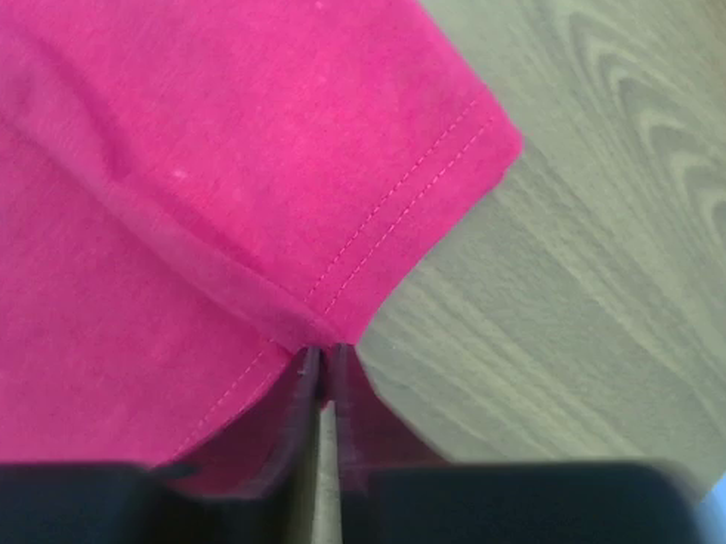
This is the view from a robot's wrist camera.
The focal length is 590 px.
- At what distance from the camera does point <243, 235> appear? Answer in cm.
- 16.7cm.
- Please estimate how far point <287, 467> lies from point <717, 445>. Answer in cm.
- It's about 25.4cm.
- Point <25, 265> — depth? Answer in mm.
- About 153mm from the camera.
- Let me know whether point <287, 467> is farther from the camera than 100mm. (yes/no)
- No.
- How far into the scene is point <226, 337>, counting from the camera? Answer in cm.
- Around 17.4cm.
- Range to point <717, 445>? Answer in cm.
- Depth: 25.9cm.
